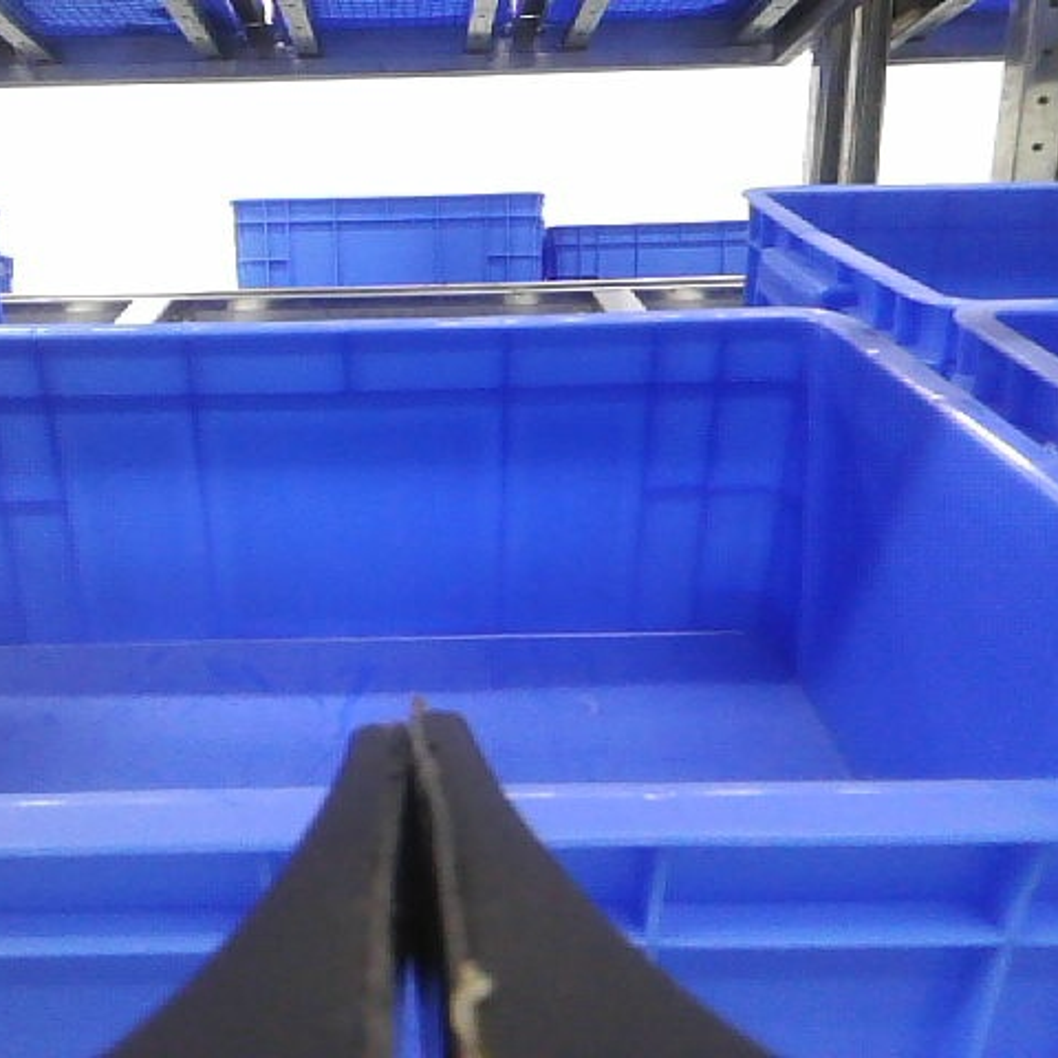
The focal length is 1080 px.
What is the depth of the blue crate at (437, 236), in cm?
148.5
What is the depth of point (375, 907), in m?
0.078
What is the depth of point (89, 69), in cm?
205.4
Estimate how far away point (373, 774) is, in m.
0.098
